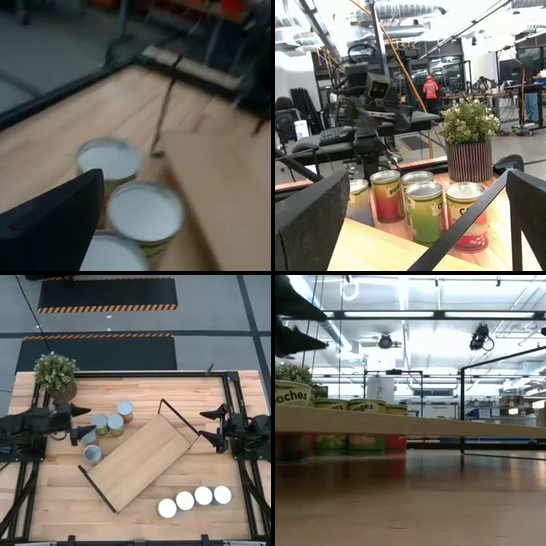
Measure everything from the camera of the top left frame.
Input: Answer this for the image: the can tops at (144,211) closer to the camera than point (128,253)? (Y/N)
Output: N
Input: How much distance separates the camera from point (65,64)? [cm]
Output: Around 278.9cm
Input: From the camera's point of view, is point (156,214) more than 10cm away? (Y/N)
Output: Y
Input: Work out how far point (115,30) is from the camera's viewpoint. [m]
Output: Around 4.142m
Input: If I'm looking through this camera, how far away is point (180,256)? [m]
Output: Around 0.306m
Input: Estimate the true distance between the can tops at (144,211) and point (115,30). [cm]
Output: Around 427.0cm
